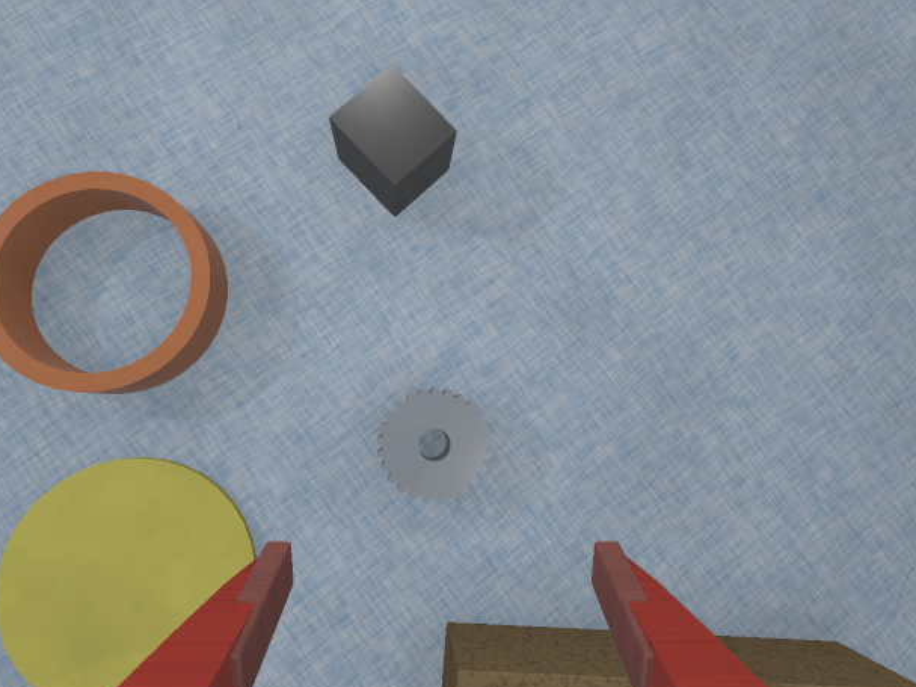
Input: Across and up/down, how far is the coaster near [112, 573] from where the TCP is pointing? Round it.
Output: Left: 0.14 meters, down: 0.07 meters.
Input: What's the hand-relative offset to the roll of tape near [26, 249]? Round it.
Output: Left: 0.18 meters, up: 0.06 meters, forward: 0.13 meters.
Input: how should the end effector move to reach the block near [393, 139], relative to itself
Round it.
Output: Left: 0.02 meters, up: 0.10 meters, forward: 0.13 meters.
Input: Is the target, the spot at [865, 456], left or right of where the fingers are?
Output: Right.
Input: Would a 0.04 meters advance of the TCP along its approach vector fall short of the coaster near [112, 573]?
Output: Yes.
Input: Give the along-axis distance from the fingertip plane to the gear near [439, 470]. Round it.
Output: 0.10 meters.
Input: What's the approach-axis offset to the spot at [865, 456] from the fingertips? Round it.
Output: 0.14 meters.
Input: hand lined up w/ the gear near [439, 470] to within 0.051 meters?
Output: Yes.
